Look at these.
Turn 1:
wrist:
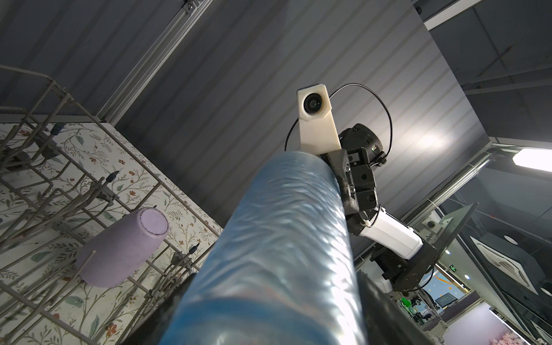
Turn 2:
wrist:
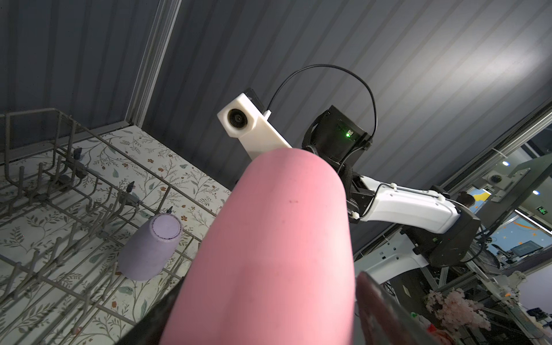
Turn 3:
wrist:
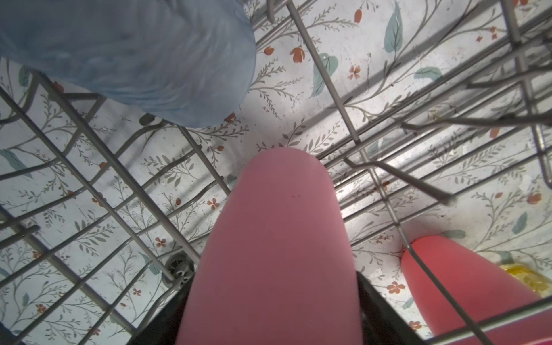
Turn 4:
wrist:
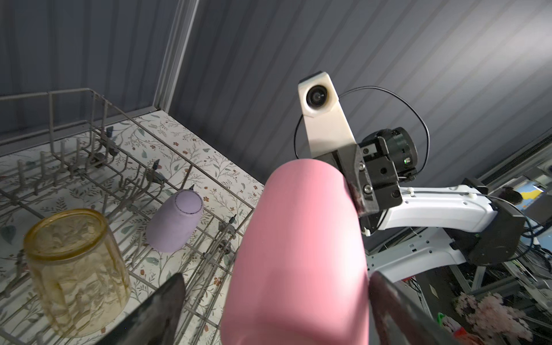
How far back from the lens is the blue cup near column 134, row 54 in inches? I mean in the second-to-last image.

Approx. 2.4 inches.

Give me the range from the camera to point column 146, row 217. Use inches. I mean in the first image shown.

Approx. 11.1 inches.

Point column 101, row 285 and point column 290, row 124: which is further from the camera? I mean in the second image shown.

Point column 290, row 124.

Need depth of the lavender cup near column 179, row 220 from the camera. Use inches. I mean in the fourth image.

Approx. 12.5 inches.

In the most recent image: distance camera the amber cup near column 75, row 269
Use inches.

Approx. 7.5 inches.

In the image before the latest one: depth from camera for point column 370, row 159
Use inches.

Approx. 7.2 inches.

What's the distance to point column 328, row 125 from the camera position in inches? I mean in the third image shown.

Approx. 6.9 inches.

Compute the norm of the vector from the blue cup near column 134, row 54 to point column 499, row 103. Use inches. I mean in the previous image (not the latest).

Approx. 10.0 inches.

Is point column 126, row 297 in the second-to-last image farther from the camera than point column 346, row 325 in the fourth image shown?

Yes.

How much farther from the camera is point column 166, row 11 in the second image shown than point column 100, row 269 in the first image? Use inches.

10.8 inches.

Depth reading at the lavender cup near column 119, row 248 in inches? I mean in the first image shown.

Approx. 10.5 inches.

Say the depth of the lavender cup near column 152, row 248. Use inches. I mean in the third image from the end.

Approx. 12.0 inches.

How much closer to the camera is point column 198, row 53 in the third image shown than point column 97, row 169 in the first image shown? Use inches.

15.2 inches.

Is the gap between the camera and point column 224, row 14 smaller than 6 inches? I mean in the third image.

Yes.

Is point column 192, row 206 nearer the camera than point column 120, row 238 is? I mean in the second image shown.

No.

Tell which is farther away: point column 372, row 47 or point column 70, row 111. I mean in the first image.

Point column 372, row 47.

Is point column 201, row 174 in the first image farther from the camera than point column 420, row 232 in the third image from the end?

Yes.

